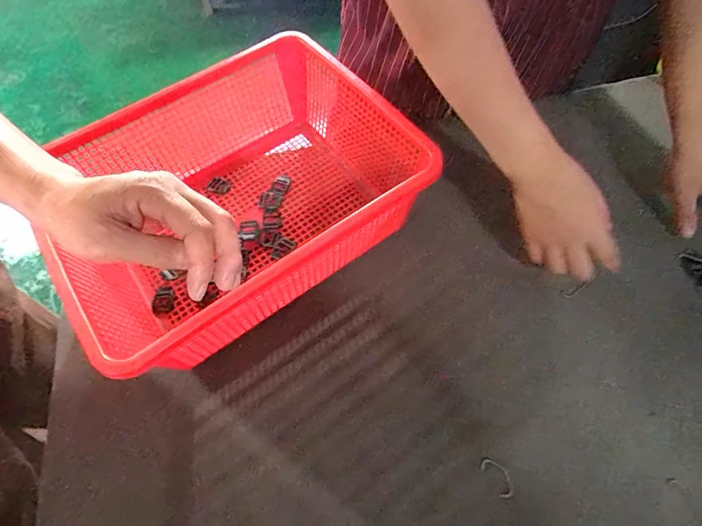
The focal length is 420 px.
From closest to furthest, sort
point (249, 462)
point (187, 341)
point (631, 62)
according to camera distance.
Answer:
point (187, 341) < point (249, 462) < point (631, 62)

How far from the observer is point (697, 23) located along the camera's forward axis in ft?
1.755

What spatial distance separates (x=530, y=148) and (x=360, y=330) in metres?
0.241

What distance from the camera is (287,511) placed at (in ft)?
1.222

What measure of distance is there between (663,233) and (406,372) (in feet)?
1.101

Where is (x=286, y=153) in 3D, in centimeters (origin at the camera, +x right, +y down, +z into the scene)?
(-8.6, -14.5, 55.4)

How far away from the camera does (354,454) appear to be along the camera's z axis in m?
0.391

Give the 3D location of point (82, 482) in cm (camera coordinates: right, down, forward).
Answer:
(-24.1, 19.7, 37.5)

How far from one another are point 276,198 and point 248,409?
24.8 cm

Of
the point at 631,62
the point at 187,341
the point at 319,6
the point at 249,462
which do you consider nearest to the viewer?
the point at 187,341

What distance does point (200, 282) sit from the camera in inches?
9.89

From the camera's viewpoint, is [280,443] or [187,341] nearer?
[187,341]

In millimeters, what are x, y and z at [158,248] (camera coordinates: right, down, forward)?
(-115, -9, 249)

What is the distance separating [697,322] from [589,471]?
20.7 cm

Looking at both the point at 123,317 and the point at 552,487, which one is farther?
the point at 123,317

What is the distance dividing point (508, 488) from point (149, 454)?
1.072ft

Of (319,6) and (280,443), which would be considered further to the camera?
(319,6)

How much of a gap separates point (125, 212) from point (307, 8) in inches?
75.46

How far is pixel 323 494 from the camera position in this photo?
14.90 inches

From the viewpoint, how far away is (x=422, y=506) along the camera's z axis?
0.369 metres

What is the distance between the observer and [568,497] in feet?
1.175

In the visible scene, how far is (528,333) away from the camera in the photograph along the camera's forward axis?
0.426m

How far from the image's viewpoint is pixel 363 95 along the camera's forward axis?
448mm
